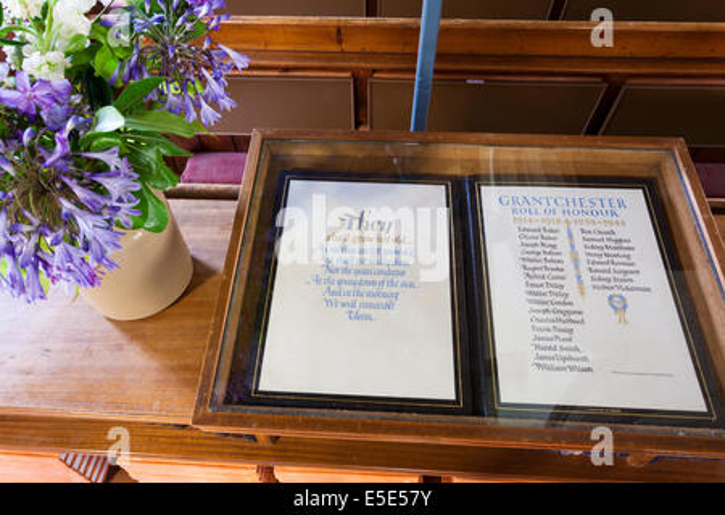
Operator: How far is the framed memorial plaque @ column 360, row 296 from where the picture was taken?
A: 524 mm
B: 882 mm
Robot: B
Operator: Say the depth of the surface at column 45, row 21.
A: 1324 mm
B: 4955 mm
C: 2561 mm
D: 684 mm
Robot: D
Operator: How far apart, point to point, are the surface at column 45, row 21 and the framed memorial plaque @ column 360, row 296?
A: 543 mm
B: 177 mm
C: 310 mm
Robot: A
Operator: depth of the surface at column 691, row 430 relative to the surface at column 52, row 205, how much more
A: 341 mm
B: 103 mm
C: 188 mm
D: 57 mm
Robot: B
